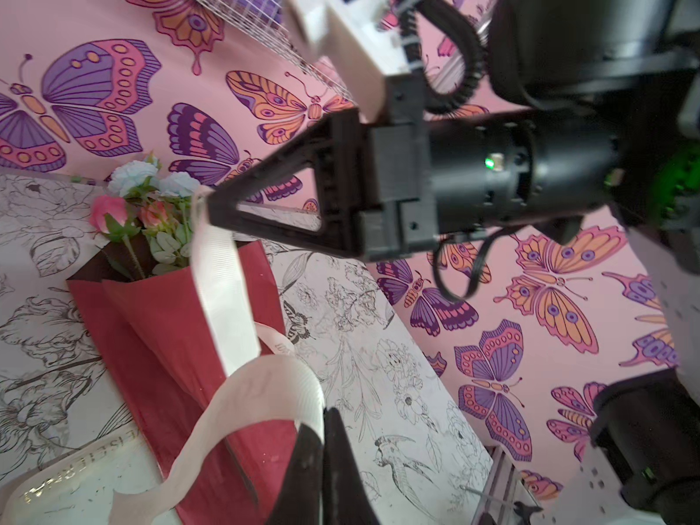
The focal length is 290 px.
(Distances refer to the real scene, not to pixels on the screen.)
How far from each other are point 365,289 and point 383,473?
39.9cm

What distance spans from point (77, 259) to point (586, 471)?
0.634 meters

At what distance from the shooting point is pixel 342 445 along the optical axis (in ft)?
0.249

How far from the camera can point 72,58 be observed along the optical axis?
13.22 inches

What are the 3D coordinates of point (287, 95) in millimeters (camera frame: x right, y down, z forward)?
(-124, -308, 564)

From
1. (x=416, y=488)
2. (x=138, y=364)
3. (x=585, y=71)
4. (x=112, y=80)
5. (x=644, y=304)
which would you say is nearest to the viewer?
(x=585, y=71)

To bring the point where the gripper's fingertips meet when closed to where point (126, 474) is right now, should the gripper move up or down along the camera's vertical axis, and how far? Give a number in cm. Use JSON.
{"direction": "down", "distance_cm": 14.3}

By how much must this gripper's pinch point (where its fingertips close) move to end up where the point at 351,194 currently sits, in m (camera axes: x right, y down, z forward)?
(0.010, -0.079, 0.042)

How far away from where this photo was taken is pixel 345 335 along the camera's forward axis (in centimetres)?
61.8

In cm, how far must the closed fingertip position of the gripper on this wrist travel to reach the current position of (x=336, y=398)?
43.8

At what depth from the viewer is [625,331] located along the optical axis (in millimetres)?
623

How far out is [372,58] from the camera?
136 millimetres

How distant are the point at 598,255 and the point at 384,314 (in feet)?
1.479

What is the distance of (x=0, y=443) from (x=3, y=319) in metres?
0.115

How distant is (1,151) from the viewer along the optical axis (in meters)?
0.355

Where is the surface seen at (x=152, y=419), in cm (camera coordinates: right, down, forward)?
(-20.5, 15.2, 28.9)

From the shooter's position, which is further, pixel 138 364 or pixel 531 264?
pixel 531 264

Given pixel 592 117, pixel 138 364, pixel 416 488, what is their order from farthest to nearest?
pixel 416 488 → pixel 138 364 → pixel 592 117

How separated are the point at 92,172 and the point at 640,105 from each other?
634 mm

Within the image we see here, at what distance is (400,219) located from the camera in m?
0.115

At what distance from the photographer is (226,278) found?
0.521 feet

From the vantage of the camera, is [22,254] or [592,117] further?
[22,254]

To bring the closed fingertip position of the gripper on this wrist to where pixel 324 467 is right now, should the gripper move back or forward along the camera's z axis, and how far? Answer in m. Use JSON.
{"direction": "back", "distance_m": 0.023}

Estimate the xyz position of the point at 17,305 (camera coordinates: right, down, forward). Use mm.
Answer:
(-354, 43, 281)

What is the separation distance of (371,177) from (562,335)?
2.414ft

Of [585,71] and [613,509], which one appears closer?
[585,71]

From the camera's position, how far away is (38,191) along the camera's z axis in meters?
0.362
